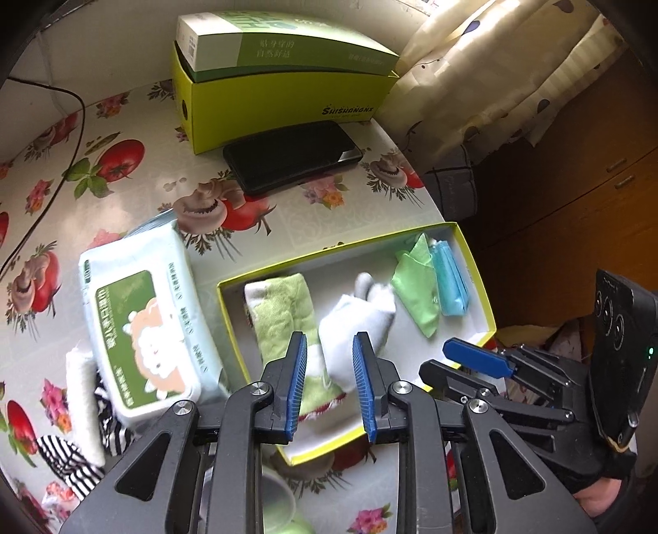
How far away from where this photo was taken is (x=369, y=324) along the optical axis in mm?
179

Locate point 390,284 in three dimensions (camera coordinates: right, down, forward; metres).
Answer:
(0.067, 0.010, 0.260)

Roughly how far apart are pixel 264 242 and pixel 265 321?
91 millimetres

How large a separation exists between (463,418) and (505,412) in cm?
6.1

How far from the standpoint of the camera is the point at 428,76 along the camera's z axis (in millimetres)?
271

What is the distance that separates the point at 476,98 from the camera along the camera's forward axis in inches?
11.63

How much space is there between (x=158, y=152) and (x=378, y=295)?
0.936ft

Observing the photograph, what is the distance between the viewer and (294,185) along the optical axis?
0.867 ft

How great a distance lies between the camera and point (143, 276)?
13.0 centimetres

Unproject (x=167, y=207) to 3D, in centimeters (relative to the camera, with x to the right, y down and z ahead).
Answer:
(-15.9, -6.8, 20.9)

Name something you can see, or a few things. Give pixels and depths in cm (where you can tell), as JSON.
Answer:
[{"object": "green cloth", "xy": [415, 287], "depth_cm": 25.5}, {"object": "curtain", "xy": [493, 61]}, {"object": "green carton", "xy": [284, 95], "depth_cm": 22.1}, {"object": "shallow yellow-rimmed box", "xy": [476, 281], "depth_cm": 28.4}, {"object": "black phone", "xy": [292, 156], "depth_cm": 26.5}, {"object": "cable", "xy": [63, 179]}]

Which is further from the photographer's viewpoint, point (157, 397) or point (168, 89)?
point (168, 89)

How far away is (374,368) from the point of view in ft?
0.297

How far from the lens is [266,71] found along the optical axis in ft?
0.578

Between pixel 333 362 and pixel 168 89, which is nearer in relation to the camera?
pixel 333 362

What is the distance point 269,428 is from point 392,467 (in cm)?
23.4

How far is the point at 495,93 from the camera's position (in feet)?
0.899

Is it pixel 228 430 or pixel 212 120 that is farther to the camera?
pixel 212 120
